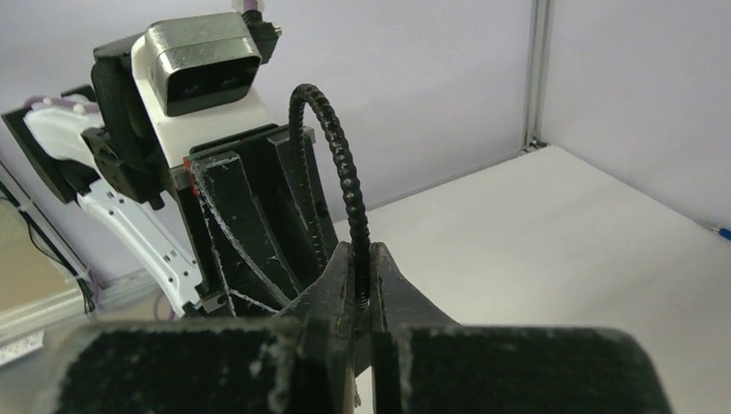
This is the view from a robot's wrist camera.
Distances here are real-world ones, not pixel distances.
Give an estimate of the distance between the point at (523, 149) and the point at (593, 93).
9.3in.
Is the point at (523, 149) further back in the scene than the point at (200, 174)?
Yes.
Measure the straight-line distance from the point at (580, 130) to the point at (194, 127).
34.0in.
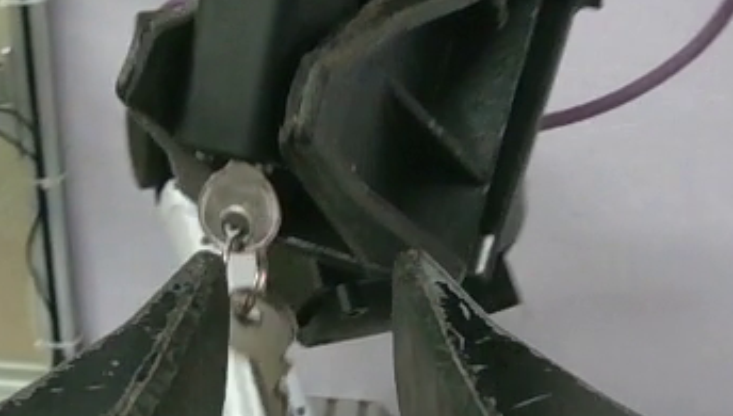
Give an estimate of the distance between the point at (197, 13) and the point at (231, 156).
0.9in.
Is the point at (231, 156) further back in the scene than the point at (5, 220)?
No.
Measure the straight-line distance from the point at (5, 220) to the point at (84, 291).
4.1in.
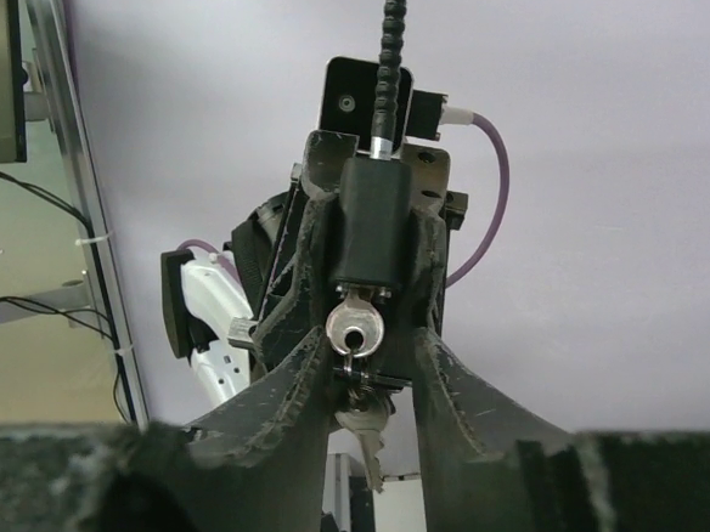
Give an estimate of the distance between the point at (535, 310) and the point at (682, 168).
11.0in.
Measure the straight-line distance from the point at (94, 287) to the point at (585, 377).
28.4in.
